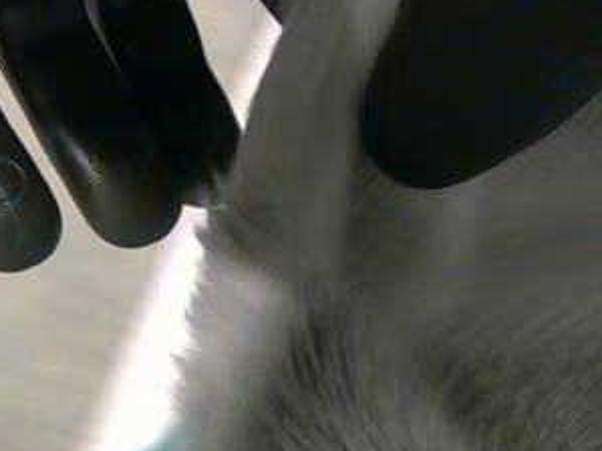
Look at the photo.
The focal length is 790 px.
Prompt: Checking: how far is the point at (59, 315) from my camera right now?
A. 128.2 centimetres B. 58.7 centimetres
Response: B

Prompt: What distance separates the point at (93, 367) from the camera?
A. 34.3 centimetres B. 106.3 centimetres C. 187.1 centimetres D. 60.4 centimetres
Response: D

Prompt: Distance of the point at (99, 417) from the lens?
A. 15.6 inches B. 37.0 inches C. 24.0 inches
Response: C

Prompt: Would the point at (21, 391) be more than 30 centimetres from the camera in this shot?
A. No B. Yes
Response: B

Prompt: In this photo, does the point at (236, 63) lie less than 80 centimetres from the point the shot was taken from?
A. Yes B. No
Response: A

